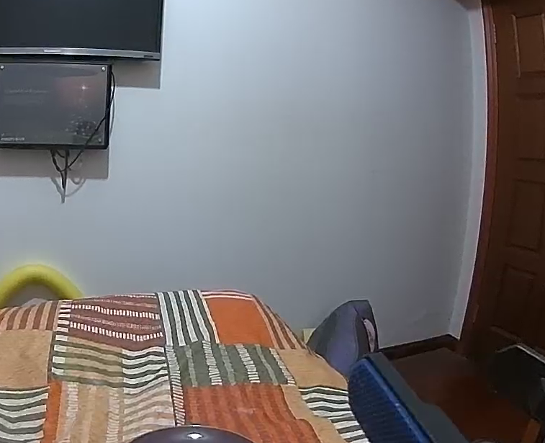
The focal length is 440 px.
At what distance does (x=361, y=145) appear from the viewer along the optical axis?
1865mm

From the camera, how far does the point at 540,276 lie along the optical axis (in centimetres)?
183.5

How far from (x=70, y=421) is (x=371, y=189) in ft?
5.330

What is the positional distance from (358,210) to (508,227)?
2.809 feet

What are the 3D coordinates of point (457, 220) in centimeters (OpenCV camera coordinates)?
(100.4, -1.1, 223.5)

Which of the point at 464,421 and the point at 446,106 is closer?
the point at 464,421

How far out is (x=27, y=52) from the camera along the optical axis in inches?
45.86

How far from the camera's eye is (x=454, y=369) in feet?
6.864

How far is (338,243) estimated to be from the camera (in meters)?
1.883

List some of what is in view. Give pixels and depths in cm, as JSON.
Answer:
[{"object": "dark television", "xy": [56, 0], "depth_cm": 117.8}, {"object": "wooden door", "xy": [539, 168], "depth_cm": 185.0}, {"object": "pale wall", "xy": [271, 88], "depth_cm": 164.1}, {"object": "smaller screen", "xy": [50, 104], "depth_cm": 122.5}]

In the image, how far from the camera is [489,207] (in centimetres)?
213.5

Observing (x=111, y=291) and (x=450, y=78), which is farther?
(x=450, y=78)

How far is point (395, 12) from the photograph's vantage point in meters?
1.871

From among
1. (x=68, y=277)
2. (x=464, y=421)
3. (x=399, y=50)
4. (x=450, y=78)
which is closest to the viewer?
(x=68, y=277)

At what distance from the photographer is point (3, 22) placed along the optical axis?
1111mm

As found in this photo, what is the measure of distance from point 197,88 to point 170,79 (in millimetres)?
104

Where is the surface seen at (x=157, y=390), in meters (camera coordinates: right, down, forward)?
(-0.164, 0.255, 0.613)

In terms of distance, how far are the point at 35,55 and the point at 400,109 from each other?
1532mm
